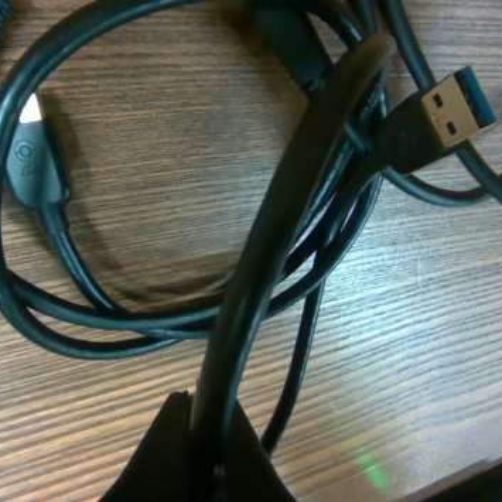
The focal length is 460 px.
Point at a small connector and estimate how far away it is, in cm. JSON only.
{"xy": [446, 113], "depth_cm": 9.2}
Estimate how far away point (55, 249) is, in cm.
12.6
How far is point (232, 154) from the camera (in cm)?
14.2
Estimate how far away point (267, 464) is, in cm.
6.5
